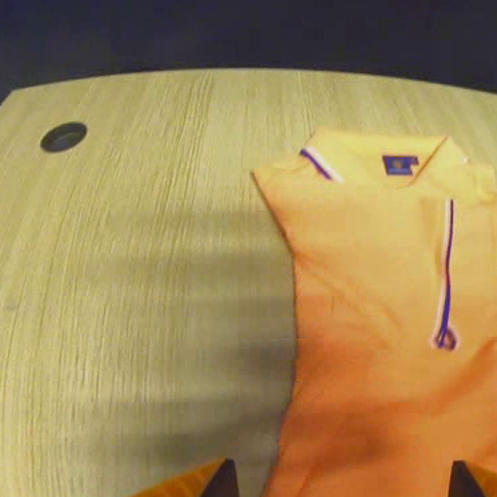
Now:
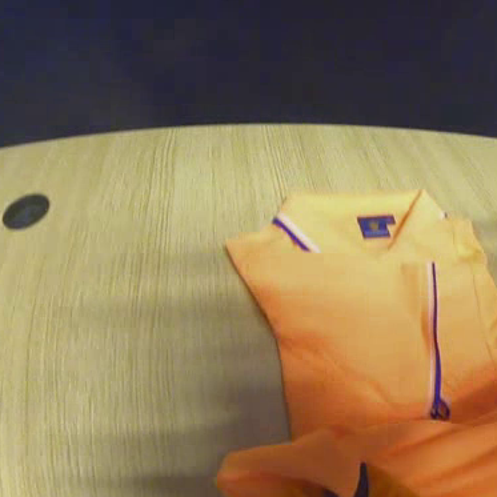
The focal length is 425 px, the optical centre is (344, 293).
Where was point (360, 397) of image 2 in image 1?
[367, 317]
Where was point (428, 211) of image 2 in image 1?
[452, 155]
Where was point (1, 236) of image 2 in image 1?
[38, 158]
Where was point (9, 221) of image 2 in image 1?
[47, 146]
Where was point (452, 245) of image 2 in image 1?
[472, 188]
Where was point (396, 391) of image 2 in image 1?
[404, 315]
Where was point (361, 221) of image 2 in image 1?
[386, 159]
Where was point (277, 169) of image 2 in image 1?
[309, 112]
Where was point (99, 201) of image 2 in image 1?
[134, 131]
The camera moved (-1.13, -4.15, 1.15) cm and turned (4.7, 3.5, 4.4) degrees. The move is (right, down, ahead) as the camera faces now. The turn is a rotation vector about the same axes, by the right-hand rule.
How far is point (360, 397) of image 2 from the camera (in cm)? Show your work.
Match in image 1: (367, 317)
Lens distortion: too large to triangulate
Depth ≈ 30.8 cm
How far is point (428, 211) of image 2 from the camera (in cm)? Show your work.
Match in image 1: (452, 155)
Lens distortion: too large to triangulate
Depth ≈ 45.1 cm
